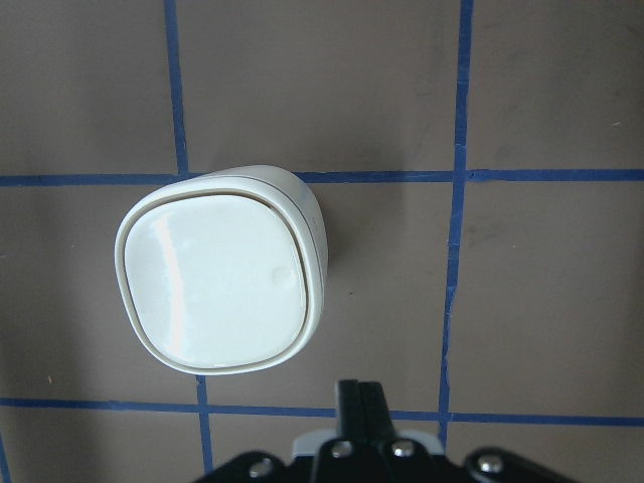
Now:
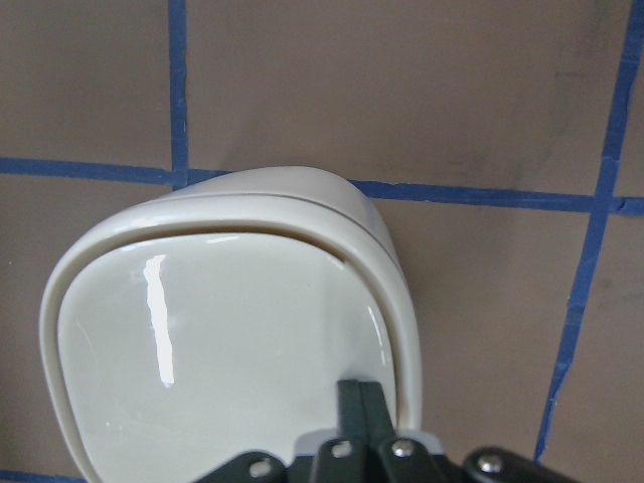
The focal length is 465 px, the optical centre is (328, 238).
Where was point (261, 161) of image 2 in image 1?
[235, 164]
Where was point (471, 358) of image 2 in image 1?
[389, 288]
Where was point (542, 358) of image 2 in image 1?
[437, 284]
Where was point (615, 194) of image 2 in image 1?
[467, 168]
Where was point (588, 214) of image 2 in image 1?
[451, 183]
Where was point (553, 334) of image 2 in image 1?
[441, 266]
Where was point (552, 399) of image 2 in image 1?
[448, 313]
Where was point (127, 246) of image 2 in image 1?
[160, 207]
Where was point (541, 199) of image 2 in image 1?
[420, 175]
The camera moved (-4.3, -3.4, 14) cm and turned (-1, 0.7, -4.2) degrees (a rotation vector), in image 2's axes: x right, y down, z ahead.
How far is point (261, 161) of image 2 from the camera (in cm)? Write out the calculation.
In image 1: (235, 164)
Lens distortion: small
Without the rotation = (235, 164) rotated by (1, -0.7, 4.2) degrees = (235, 149)
Disparity in x = 235 - 261 = -26 px
Pixels from centre = 235 - 328 = -93 px
Depth = (focal length * move right - pixels from centre * move ahead) / disparity = (465 * (-4.3) - (-93) * 14) / (-26) = (-1999.5 - (-1302)) / (-26) = -697.5 / (-26) = 26.8 cm
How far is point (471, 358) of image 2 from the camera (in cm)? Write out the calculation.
In image 1: (389, 288)
Lens distortion: small
Without the rotation = (389, 288) rotated by (1, -0.7, 4.2) degrees = (380, 284)
Disparity in x = 380 - 471 = -91 px
Pixels from centre = 380 - 328 = 52 px
Depth = (focal length * move right - pixels from centre * move ahead) / disparity = (465 * (-4.3) - 52 * 14) / (-91) = (-1999.5 - 728) / (-91) = -2727.5 / (-91) = 30.0 cm
